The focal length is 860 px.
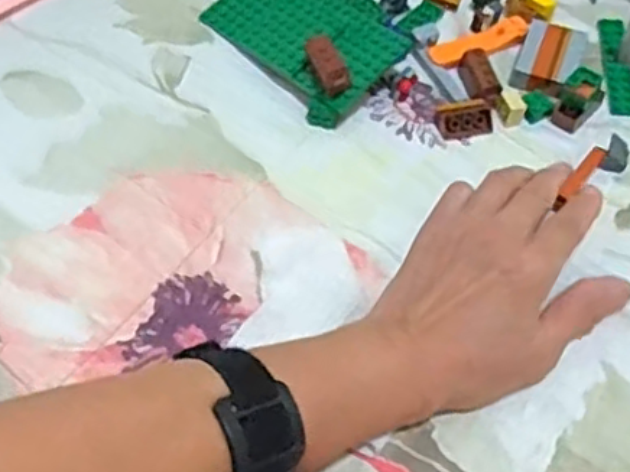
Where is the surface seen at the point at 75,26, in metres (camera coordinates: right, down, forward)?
(-0.151, -0.133, 0.542)

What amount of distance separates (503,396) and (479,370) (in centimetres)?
2.4

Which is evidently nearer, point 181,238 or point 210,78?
point 181,238

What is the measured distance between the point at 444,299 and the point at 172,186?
0.548ft

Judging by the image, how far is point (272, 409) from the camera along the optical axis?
355mm

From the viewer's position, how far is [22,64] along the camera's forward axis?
527 mm

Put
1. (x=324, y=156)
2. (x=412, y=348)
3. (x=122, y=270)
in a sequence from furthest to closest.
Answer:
1. (x=324, y=156)
2. (x=122, y=270)
3. (x=412, y=348)

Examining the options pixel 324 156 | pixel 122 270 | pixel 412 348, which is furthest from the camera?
pixel 324 156

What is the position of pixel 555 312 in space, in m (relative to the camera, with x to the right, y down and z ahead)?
(0.119, 0.038, 0.430)

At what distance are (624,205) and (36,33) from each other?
0.370m

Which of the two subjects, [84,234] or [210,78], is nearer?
[84,234]

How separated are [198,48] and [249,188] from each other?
0.113 metres

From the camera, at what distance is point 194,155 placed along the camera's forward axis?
49.2 centimetres

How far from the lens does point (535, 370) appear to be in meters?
0.426

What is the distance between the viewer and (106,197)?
0.476m

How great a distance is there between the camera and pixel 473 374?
1.345 feet

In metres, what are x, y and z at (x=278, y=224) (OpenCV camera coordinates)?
(-0.020, -0.006, 0.465)

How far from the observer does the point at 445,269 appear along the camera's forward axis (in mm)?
427

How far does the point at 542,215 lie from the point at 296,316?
13.8 cm

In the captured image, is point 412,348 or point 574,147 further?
point 574,147

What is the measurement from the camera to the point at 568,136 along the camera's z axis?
514 millimetres

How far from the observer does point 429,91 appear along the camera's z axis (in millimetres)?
529

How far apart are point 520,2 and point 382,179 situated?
0.171 metres
